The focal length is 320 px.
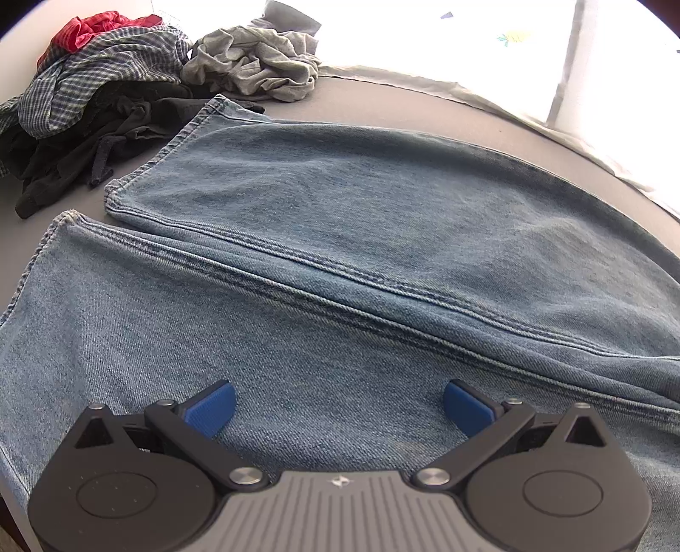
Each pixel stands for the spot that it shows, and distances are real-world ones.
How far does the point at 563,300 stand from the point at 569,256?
56 mm

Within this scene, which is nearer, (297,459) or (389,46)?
(297,459)

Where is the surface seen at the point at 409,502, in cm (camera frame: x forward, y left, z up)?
(5.3, -1.4, -3.8)

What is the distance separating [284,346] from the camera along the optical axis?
166 mm

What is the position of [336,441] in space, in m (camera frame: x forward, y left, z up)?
(0.135, 0.001, -0.059)

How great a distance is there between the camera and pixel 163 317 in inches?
6.85

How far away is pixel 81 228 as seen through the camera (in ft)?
0.679

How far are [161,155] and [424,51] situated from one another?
18.03 inches

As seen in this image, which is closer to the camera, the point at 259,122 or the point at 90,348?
the point at 90,348

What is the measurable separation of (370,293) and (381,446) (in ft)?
0.255

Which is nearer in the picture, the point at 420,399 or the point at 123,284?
the point at 420,399

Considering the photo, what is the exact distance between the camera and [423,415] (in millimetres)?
144

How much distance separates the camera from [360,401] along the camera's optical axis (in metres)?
0.151

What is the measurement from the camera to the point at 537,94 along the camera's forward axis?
33.8 centimetres

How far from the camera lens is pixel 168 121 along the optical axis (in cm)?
32.3

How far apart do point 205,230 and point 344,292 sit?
0.119 m

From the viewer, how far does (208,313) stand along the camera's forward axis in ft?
0.578

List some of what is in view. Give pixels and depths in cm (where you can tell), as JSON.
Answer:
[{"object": "dark grey worktop", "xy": [382, 106], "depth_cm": 37.8}, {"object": "grey tee", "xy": [254, 63], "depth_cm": 36.8}, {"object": "checked shirt", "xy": [106, 71]}]
